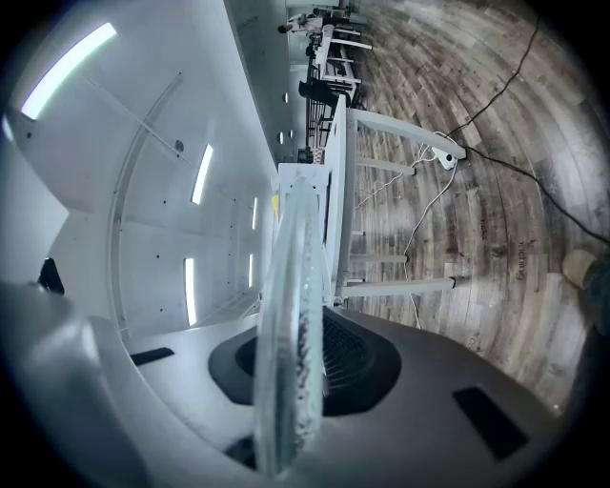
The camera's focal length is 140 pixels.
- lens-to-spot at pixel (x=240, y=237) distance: 5.1 m
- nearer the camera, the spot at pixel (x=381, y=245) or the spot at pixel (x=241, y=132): the spot at pixel (x=381, y=245)
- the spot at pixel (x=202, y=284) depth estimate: 3.4 m
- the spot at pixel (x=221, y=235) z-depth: 4.3 m
